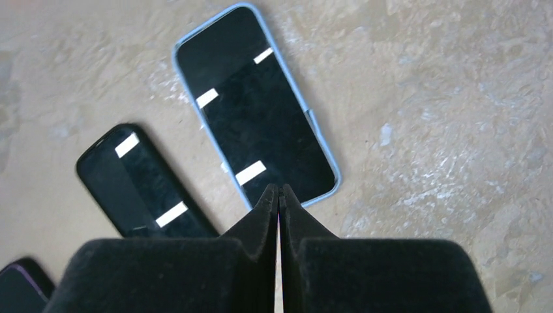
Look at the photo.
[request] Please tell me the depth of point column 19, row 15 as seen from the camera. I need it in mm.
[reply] 239 millimeters.
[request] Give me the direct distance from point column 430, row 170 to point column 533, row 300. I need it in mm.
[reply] 125 millimeters.
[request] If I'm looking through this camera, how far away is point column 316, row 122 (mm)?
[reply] 210 millimeters.
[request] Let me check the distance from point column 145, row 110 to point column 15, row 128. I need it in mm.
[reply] 140 millimeters.
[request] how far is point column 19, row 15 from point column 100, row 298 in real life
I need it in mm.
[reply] 323 millimeters.
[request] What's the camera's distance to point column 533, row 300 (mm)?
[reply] 207 millimeters.
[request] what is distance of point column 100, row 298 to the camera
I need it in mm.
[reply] 31 millimeters.
